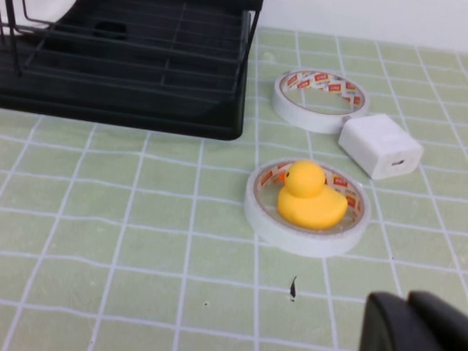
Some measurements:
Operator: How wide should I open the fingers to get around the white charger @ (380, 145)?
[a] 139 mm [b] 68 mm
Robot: b
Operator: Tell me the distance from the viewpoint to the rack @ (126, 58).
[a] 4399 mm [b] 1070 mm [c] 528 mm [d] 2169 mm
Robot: c
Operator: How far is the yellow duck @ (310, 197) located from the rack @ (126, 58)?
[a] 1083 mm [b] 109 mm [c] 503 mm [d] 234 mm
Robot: d
